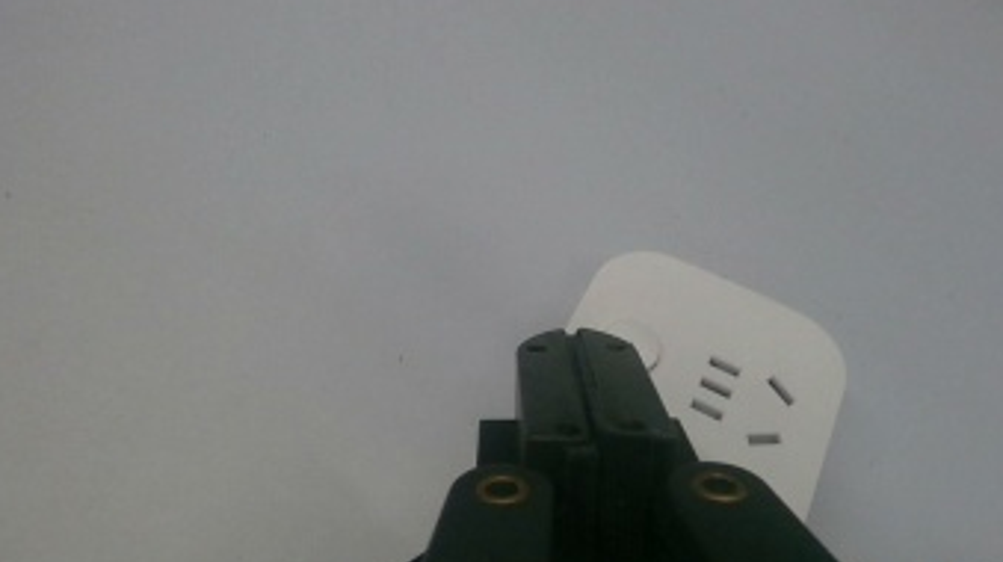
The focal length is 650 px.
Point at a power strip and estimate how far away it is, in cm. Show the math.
Pixel: (750, 388)
Opposite edges: (587, 287), (833, 434)
Size in the image = sqrt((833 - 587)^2 + (434 - 287)^2) = 287 px
True size: about 6.8 cm
Distance from the camera = focal length * true size / size in the image = 650 * 6.8 / 287 = 15.4 cm
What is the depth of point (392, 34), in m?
0.255
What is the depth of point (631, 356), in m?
0.096
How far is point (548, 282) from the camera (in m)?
0.203
